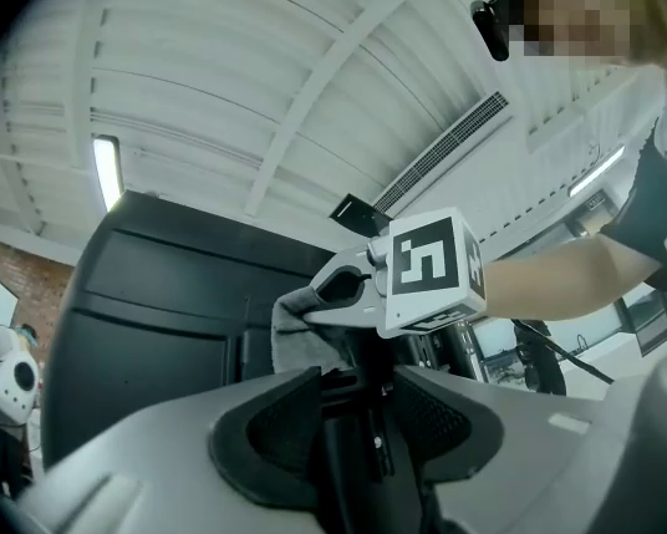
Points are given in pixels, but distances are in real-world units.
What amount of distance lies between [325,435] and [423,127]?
188.6cm

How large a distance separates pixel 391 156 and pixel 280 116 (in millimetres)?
943

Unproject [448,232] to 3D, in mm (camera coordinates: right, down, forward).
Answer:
(78, -25, 113)

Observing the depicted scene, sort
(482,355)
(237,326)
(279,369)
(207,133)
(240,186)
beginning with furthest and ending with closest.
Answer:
(482,355) → (240,186) → (207,133) → (237,326) → (279,369)

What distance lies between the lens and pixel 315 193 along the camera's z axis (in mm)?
1749

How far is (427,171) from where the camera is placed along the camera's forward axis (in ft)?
4.206

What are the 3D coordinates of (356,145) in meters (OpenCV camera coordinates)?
(0.163, -0.985, 1.370)

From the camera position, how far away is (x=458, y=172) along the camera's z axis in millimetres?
1261

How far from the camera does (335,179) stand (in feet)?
5.375

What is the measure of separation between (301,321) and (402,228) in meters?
0.157

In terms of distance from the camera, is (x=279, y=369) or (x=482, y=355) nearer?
(x=279, y=369)

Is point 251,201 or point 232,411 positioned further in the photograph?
point 251,201

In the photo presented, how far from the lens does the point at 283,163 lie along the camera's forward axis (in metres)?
1.452

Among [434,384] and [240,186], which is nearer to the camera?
[434,384]

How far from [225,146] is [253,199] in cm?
48.8

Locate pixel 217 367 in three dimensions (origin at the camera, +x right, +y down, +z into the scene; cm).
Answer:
(-16.2, 13.4, 22.1)

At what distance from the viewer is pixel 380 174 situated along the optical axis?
1.627 metres

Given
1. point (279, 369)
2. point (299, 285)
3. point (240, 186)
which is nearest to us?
point (279, 369)

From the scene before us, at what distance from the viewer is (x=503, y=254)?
274.6cm

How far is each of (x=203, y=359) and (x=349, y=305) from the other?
0.213 m

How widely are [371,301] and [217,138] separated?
66.83 inches

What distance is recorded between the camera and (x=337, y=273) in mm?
214

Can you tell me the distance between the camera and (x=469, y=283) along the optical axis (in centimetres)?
9.8
